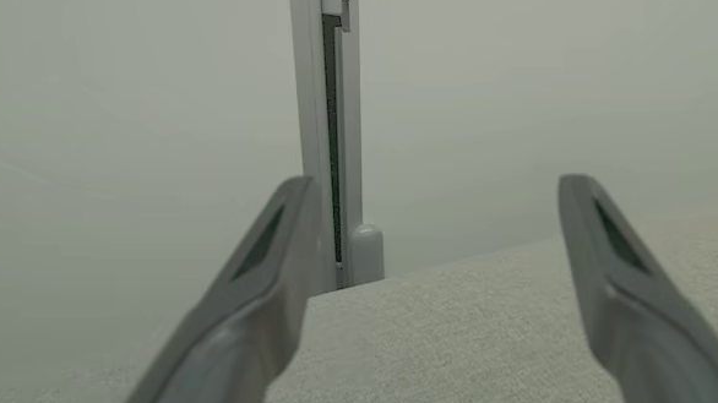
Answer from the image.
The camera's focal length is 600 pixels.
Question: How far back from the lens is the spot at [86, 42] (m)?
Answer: 0.564

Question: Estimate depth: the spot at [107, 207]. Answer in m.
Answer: 0.632

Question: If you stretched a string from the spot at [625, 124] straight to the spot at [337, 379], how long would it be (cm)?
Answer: 63.1

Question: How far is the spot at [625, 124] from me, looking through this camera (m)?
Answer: 0.776

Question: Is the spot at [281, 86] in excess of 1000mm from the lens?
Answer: no

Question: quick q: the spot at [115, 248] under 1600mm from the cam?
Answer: yes

